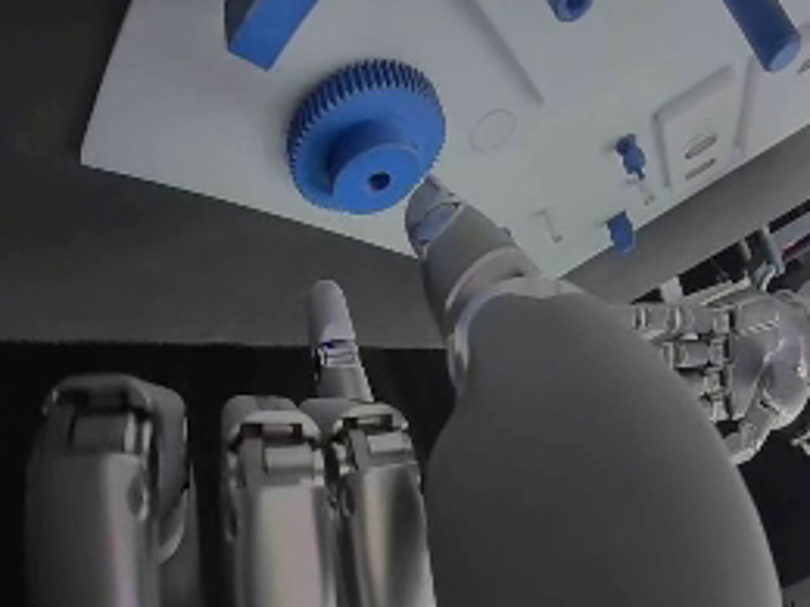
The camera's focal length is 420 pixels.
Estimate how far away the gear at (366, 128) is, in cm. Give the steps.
True span ≈ 4.7 cm
Endpoints: (366, 63), (366, 213)
Apparent span = 213 − 63 = 150 px
Depth = focal length × true span ÷ apparent span = 420 × 4.7 ÷ 150 = 13.2 cm
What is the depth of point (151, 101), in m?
0.101
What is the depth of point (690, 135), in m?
0.217
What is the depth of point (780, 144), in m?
0.302
